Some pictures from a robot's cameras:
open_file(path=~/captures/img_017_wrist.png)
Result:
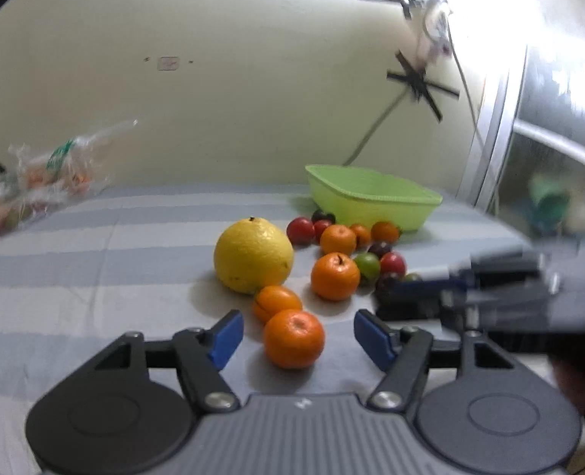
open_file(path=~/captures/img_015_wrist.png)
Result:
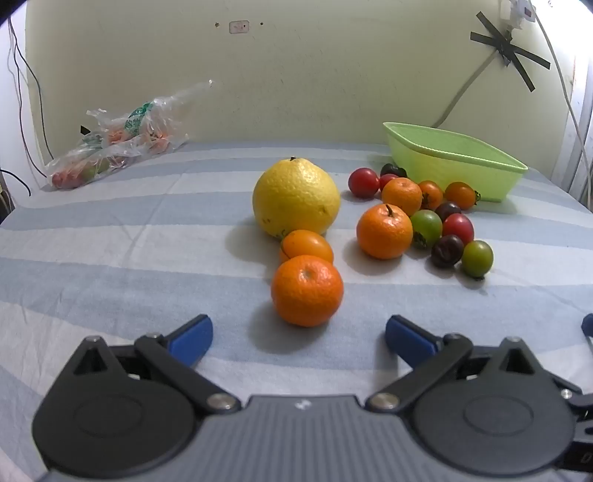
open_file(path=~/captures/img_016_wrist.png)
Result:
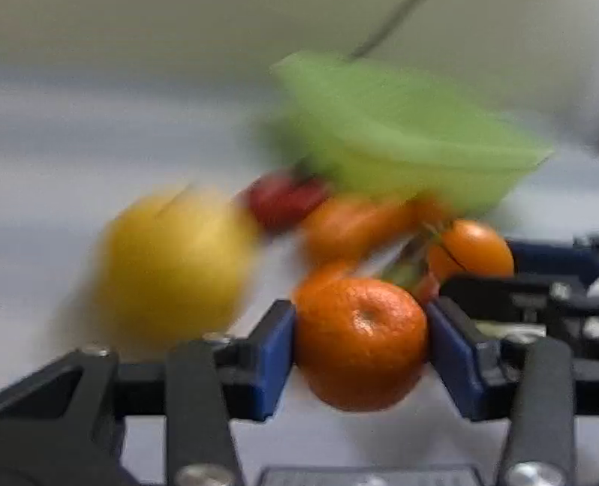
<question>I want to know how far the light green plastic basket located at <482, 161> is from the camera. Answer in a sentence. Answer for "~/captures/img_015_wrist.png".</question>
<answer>From the look of it, the light green plastic basket located at <482, 161> is 23.9 centimeters from the camera.</answer>
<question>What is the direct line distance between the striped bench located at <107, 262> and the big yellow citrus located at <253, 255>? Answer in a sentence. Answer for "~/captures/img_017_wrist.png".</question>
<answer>The straight-line distance between the striped bench located at <107, 262> and the big yellow citrus located at <253, 255> is 16.7 centimeters.</answer>
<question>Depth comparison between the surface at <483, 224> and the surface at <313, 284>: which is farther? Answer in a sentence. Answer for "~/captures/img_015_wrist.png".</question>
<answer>As for the surface at <483, 224> and the surface at <313, 284>, the farther away is the surface at <483, 224>.</answer>
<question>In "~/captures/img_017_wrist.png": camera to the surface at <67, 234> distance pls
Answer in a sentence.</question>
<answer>The surface at <67, 234> appears at a camera distance of 27.9 centimeters.</answer>
